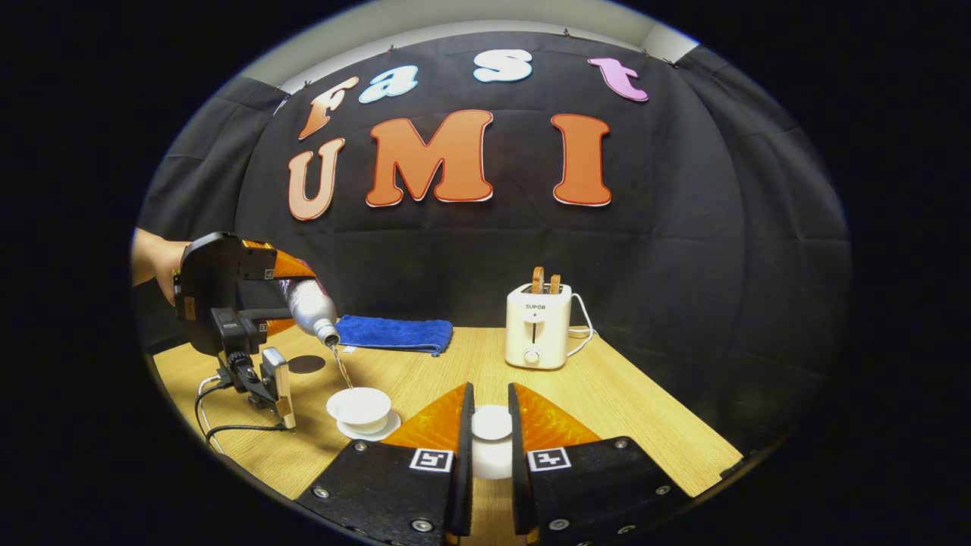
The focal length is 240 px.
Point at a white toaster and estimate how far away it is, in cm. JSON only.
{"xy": [537, 312], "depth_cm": 41.9}
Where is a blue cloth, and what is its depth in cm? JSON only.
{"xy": [422, 336], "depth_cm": 59.2}
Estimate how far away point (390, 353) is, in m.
0.52
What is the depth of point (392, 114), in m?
0.53
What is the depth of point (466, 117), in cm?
51.3
